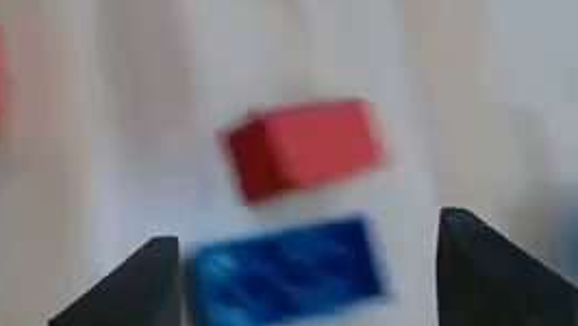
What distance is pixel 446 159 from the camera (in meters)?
0.300

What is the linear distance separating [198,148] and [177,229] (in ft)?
0.103

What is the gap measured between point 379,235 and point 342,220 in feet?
0.112

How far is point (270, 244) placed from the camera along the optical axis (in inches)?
9.52

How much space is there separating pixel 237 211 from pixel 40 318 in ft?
0.260

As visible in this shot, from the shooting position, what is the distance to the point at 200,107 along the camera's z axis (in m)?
0.266

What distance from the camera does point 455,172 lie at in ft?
0.984

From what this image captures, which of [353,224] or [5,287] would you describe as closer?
[5,287]

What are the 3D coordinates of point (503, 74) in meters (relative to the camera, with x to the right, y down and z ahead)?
(0.093, -0.039, 0.322)

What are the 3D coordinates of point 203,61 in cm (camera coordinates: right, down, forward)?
(-3.4, -3.9, 27.1)

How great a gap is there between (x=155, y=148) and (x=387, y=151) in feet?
0.311

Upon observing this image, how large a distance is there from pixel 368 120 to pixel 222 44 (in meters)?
0.065

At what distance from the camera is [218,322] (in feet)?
0.742

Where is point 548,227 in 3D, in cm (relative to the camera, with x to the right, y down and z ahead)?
(10.7, 2.7, 30.9)

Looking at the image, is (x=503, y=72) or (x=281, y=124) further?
(x=503, y=72)

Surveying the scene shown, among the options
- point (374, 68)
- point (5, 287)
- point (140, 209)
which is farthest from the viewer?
point (374, 68)

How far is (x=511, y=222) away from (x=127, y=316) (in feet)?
0.818

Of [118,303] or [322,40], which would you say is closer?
[118,303]

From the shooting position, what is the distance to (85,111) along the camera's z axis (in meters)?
0.249

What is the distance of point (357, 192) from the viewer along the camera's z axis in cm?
28.1

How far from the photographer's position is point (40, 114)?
0.243m

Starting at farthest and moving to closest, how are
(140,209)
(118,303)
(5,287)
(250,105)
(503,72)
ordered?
1. (503,72)
2. (250,105)
3. (140,209)
4. (5,287)
5. (118,303)

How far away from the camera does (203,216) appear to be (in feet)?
0.840
